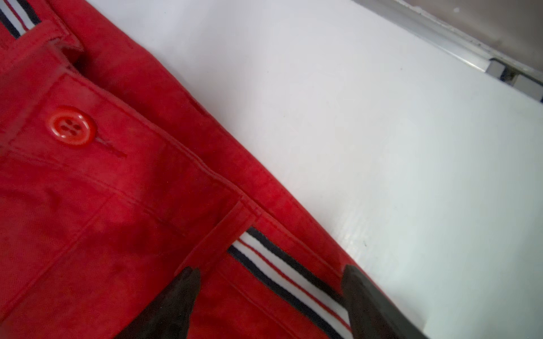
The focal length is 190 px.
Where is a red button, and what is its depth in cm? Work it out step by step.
Position in the image: (72, 127)
Endpoints: (62, 142), (82, 112)
Apparent span = sqrt((82 - 62)^2 + (142 - 112)^2) = 36 px
Physical span: about 1.5 cm
Distance from the camera = focal length * physical span / apparent span = 190 * 1.5 / 36 = 7.9 cm
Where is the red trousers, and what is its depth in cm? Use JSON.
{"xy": [129, 204], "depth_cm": 9.5}
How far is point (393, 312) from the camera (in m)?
0.065
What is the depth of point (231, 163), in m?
0.108
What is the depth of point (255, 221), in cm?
10.3
